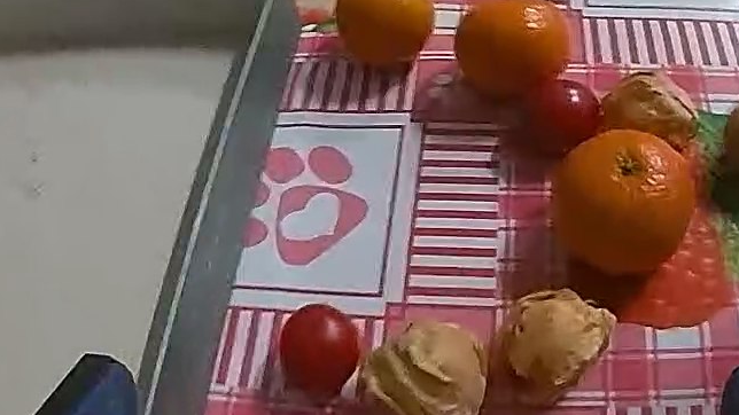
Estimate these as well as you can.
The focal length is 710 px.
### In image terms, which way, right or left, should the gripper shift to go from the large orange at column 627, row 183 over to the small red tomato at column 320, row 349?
left

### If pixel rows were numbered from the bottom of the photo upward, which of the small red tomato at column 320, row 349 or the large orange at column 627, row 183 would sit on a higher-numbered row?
the large orange

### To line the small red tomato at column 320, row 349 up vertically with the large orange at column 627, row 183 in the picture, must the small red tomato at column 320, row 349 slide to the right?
yes

